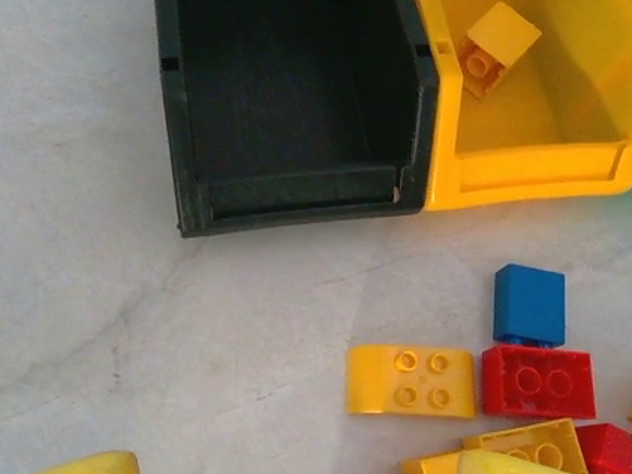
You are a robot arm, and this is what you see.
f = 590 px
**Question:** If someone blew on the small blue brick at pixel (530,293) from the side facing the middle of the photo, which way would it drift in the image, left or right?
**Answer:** right

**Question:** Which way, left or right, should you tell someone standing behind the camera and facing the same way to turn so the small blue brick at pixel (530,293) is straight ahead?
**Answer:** right

